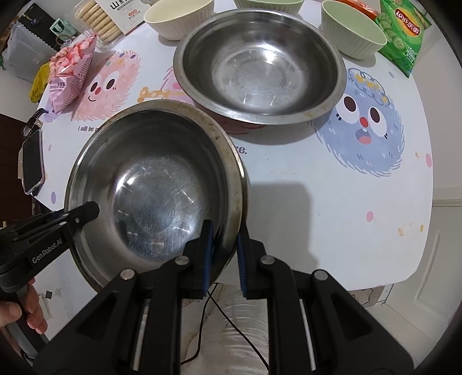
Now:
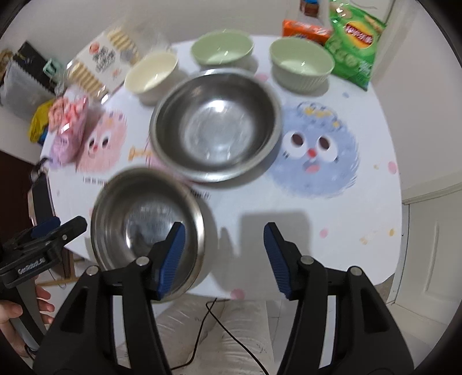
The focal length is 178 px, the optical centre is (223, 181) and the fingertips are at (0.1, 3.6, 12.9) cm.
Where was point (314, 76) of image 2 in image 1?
[370, 43]
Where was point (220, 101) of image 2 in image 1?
[264, 44]
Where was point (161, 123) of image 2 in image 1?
[190, 52]
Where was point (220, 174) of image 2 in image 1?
[265, 119]
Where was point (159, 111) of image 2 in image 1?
[189, 40]
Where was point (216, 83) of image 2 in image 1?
[263, 24]
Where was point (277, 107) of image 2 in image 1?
[339, 60]
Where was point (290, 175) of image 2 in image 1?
[344, 141]
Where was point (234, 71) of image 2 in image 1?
[286, 16]
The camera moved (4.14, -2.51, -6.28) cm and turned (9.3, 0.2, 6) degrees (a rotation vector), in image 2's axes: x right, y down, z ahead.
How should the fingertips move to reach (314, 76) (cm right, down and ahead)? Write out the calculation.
Same point in image 1: (370, 43)
Lens distortion: too large to triangulate
Depth by eye ≈ 21.0 cm
Right of the camera ≈ 13.9 cm
Down from the camera ≈ -15.9 cm
From the fingertips = (right, down, depth) - fingertips = (13.9, -15.9, 21.0) - (0.1, 3.6, 12.9) = (13.8, -19.5, 8.1) cm
Between the fingers? no
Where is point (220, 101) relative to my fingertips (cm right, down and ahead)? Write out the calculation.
Same point in image 1: (264, 44)
Lens distortion: too large to triangulate
Depth by eye ≈ 27.4 cm
Right of the camera ≈ -0.6 cm
Down from the camera ≈ -13.3 cm
From the fingertips = (right, down, depth) - fingertips = (-0.6, -13.3, 27.4) - (0.1, 3.6, 12.9) = (-0.7, -16.9, 14.5) cm
Between the fingers? no
